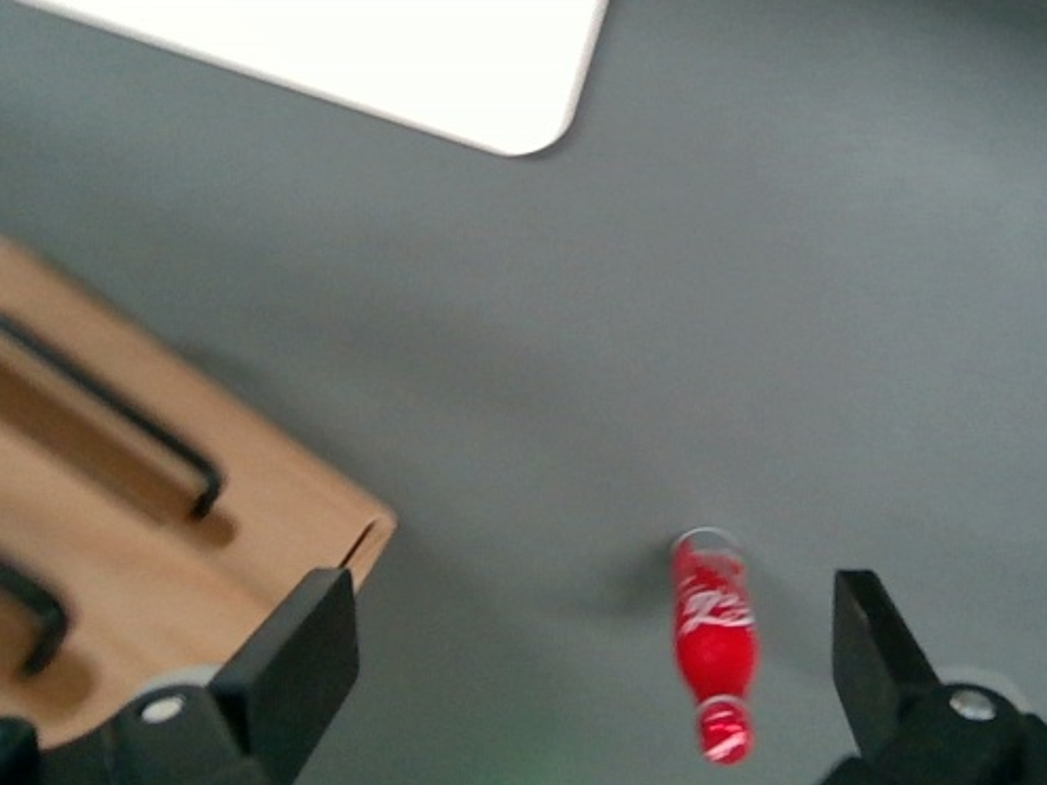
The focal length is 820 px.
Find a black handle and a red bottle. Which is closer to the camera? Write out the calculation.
Black handle: pixel (37, 599), depth ~ 35.2 cm
Red bottle: pixel (713, 612), depth ~ 51.0 cm
Compare the depths: 35.2 < 51.0
Closer: black handle
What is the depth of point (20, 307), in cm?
51.1
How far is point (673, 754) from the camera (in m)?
0.655
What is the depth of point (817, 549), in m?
0.611
